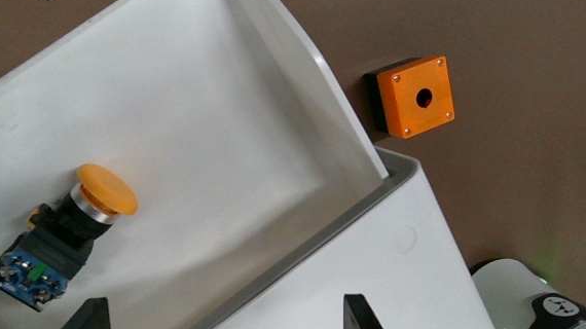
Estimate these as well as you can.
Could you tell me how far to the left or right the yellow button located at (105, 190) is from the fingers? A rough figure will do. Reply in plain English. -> Measured left/right from the fingertips, the yellow button located at (105, 190) sits 8 cm left.
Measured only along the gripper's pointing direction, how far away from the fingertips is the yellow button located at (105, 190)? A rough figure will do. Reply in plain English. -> The approach depth from the fingertips to the yellow button located at (105, 190) is about 8 cm.
